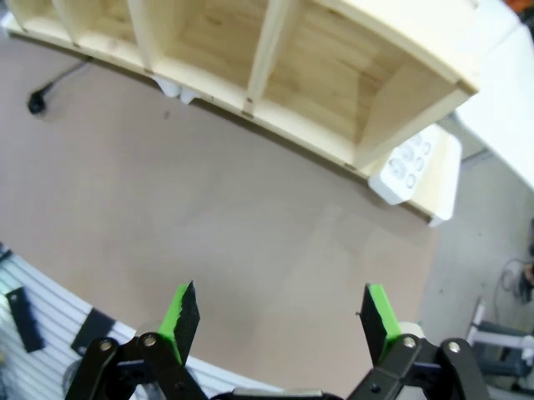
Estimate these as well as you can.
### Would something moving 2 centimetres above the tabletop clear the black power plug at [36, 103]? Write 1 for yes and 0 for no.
0

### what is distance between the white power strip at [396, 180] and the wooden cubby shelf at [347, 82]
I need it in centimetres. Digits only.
20.2

